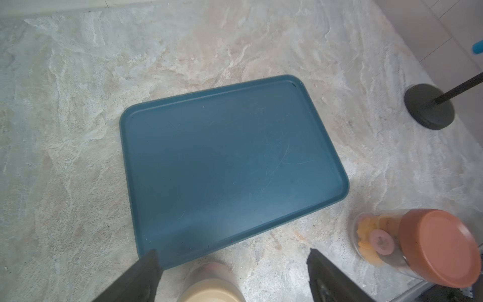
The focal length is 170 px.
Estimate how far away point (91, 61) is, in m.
0.329
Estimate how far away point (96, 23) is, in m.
0.356
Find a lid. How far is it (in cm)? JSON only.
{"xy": [210, 290], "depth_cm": 15.6}
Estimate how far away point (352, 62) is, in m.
0.422
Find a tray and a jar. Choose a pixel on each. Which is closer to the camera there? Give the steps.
Tray: at (232, 161), depth ~ 30.2 cm
Jar: at (423, 241), depth ~ 20.9 cm
Compare the depths: 20.9 < 30.2
Answer: jar
